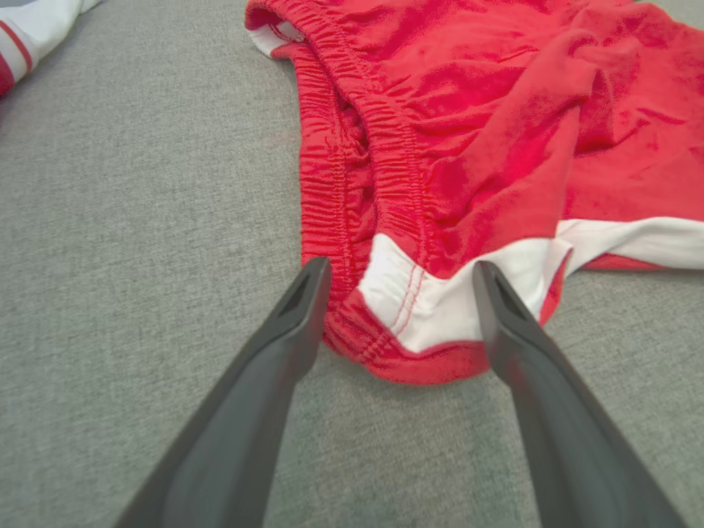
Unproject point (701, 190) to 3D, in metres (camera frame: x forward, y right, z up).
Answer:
(0.132, 0.148, 0.031)

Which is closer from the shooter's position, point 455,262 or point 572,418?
point 572,418

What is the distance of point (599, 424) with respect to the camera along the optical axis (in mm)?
56

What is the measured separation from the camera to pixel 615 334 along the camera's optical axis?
113mm

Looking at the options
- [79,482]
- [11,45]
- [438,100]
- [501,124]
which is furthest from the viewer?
[11,45]

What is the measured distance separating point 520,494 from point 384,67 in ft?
0.56

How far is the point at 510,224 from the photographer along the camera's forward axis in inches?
4.22

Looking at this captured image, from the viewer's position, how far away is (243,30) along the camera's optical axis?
0.21m

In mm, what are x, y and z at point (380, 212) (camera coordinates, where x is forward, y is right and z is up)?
(121, 10, 18)

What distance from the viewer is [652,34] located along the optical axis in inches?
6.81

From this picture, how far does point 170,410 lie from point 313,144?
0.331 ft

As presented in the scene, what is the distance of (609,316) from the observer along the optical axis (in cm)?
11.6

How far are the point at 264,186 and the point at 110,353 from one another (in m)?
0.07

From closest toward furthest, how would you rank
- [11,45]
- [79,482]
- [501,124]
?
[79,482] < [501,124] < [11,45]

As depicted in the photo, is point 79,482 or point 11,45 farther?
point 11,45

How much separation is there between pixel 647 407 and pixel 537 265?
6.1 cm

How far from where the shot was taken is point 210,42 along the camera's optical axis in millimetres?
201

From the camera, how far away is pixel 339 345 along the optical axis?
0.11 m

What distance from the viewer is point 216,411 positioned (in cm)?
6.5

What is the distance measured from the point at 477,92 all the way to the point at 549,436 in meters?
0.15

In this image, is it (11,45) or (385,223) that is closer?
(385,223)

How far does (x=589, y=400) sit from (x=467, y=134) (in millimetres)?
109

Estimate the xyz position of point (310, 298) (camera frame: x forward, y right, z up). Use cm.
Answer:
(8.9, -1.0, -0.8)
